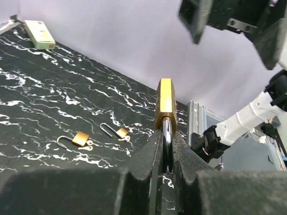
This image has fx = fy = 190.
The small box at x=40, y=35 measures 0.07 meters across.
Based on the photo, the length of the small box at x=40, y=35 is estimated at 0.12 meters.
